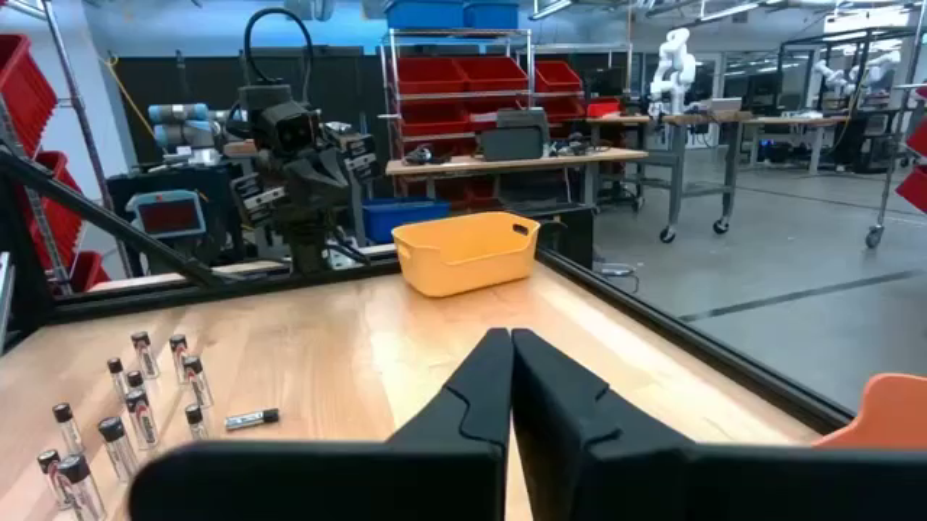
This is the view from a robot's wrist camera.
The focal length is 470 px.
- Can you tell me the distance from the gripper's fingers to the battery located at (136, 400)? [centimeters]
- 38.0 centimeters
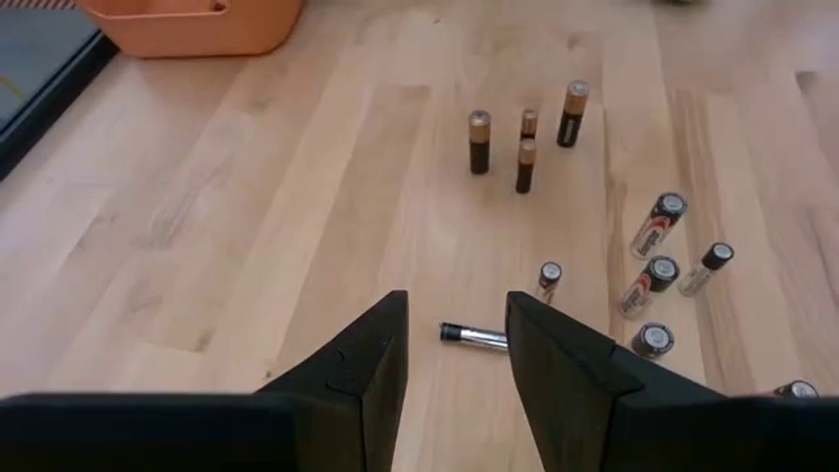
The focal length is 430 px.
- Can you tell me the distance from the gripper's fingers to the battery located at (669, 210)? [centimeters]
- 16.3 centimeters
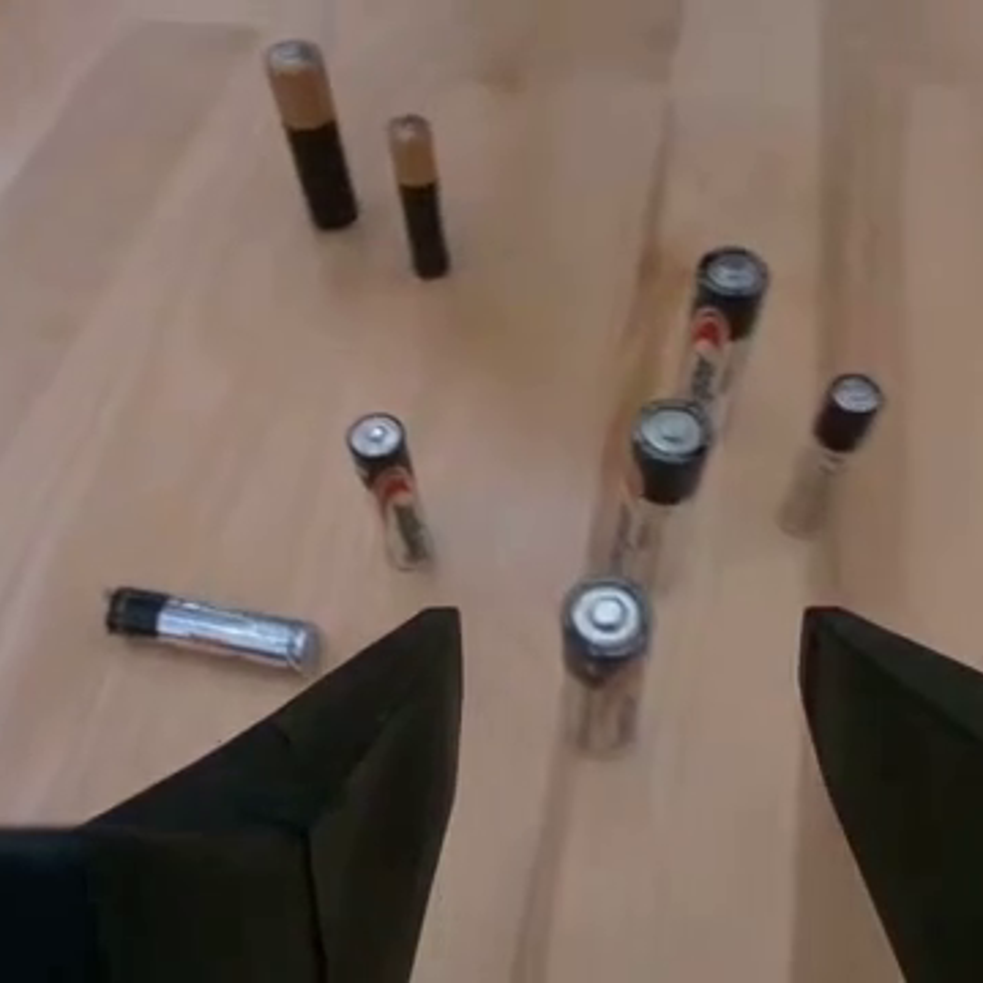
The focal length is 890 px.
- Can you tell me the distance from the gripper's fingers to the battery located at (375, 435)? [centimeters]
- 7.0 centimeters
